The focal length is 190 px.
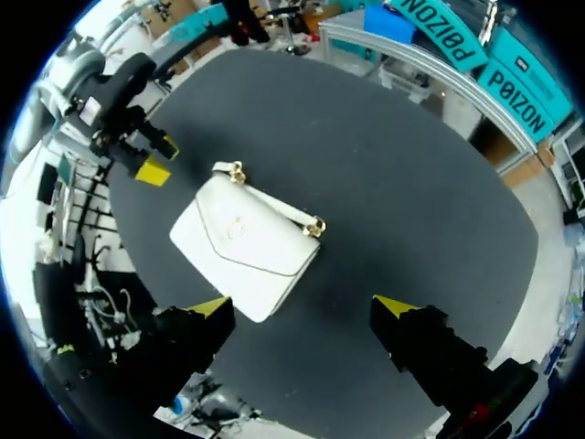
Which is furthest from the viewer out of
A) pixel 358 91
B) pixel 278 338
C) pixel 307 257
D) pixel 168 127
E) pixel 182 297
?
pixel 168 127

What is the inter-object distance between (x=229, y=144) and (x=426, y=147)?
37.9cm

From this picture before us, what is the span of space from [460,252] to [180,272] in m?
0.498

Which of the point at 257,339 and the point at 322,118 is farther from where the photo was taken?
the point at 322,118

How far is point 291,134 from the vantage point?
12.77 inches

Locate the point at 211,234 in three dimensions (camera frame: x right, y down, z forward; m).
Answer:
(-0.126, 0.010, 0.248)

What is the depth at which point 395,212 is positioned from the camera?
0.893 ft

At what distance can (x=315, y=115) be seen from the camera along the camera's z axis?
0.327m

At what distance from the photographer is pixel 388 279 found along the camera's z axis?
255mm

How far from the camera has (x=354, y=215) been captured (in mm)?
281

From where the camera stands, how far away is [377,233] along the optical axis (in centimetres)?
27.0

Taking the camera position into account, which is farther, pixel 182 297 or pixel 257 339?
pixel 182 297

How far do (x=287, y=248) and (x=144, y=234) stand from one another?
364mm

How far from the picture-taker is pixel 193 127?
14.72 inches

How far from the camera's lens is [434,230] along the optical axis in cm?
25.7

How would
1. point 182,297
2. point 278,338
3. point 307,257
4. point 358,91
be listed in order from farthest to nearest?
point 358,91 > point 182,297 > point 278,338 > point 307,257

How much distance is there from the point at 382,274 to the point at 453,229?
0.496 ft

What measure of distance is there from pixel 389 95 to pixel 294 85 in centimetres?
21.3

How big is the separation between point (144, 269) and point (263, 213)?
336mm

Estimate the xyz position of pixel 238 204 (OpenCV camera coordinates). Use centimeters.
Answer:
(-8.9, -3.2, 25.5)

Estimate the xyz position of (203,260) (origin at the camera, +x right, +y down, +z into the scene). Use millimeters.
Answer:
(-139, 46, 242)

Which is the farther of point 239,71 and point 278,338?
point 239,71

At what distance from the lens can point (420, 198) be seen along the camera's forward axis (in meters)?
0.270
